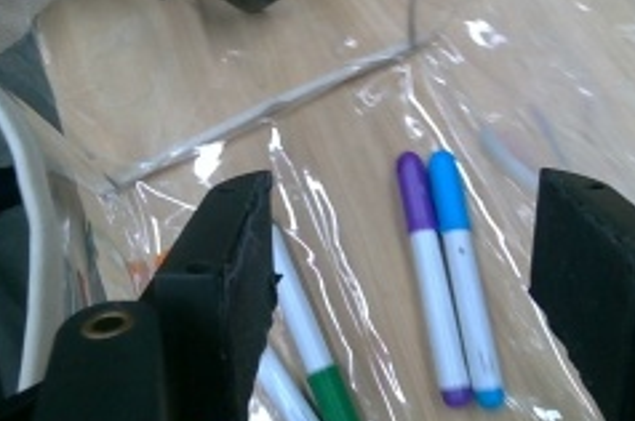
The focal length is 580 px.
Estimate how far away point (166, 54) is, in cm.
36.9
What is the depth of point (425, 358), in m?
0.300
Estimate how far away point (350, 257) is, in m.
0.320
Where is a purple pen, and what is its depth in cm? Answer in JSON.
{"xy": [428, 275], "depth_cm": 30.0}
